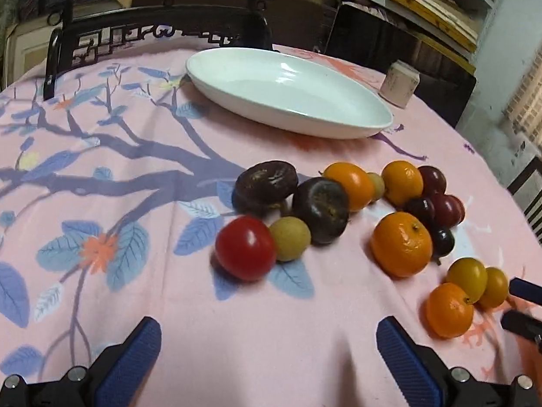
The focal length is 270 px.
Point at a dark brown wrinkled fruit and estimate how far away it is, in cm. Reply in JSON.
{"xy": [264, 185], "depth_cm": 15.5}
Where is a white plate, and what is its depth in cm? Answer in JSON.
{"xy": [280, 90], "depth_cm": 30.2}
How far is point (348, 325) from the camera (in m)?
0.141
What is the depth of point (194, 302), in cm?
12.8
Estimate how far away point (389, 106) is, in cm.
42.2
